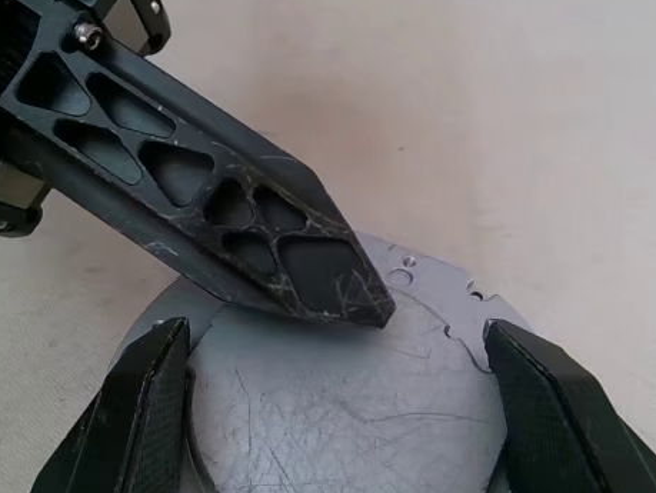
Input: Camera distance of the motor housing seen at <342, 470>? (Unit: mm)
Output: 91 millimetres
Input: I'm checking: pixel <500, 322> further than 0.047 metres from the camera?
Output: yes
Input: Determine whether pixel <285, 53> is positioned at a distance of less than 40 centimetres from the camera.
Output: yes
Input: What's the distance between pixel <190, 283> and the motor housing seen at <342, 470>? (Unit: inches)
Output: 1.8 inches
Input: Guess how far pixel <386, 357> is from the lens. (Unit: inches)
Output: 4.0 inches
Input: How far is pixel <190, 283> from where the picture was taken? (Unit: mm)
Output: 112 millimetres
